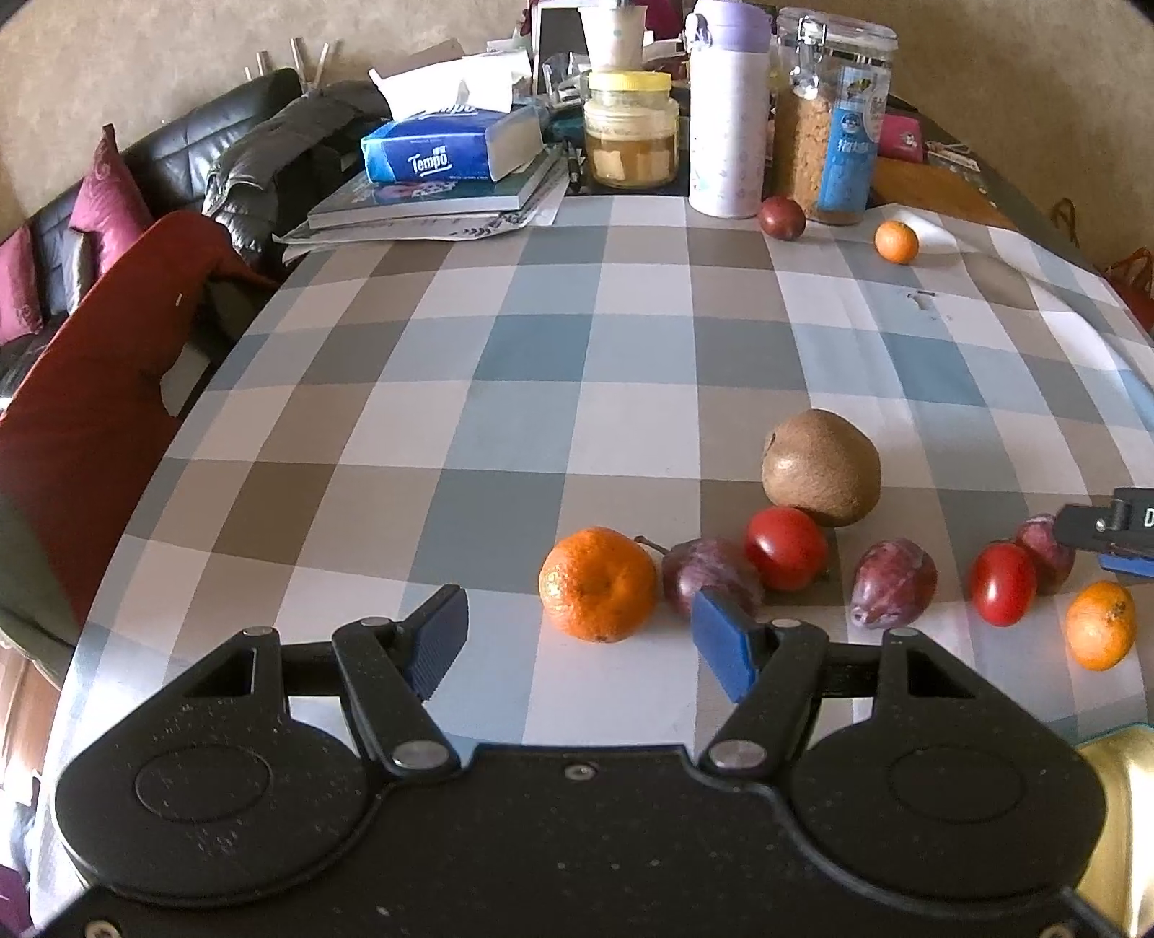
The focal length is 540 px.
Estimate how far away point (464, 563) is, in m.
0.230
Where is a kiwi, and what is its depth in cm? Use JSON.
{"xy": [819, 464], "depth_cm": 19.6}
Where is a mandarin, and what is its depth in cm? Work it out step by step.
Pixel: (598, 581)
Endpoints: (545, 559), (651, 612)
Apparent span = √((651 - 545)² + (612 - 559)²) = 119 px
Real span ≈ 4.3 cm
Distance = focal length · real span / apparent span = 540 · 4.3 / 119 = 19.5 cm
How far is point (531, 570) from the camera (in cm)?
22.5
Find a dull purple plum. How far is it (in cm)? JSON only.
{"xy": [895, 578], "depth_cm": 17.6}
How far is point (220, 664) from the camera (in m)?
0.074
